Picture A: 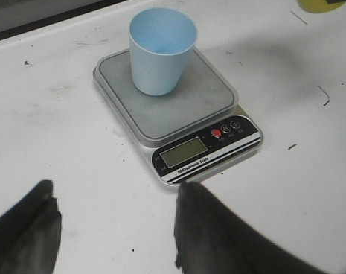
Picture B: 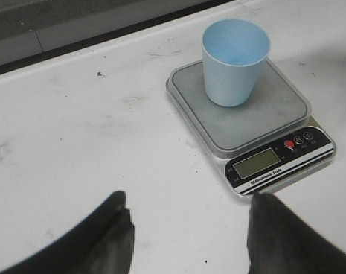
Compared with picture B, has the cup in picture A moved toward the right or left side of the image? left
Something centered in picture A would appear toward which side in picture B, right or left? right
